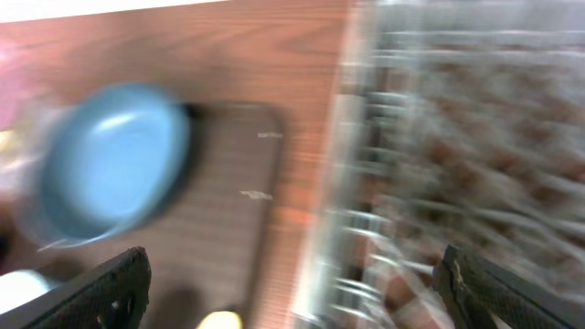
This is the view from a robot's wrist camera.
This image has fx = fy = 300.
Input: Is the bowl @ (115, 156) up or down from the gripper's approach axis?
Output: down
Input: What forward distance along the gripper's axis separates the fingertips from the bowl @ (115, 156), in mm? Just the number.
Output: 288
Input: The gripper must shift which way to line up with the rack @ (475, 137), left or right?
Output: right
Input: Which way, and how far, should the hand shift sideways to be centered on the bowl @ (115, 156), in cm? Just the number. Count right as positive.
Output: -23.4
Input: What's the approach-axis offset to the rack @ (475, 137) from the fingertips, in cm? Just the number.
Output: 19.6
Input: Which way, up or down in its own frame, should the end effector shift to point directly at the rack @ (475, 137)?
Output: down
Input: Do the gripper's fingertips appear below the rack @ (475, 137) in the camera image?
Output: yes
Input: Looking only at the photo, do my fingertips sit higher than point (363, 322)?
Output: yes
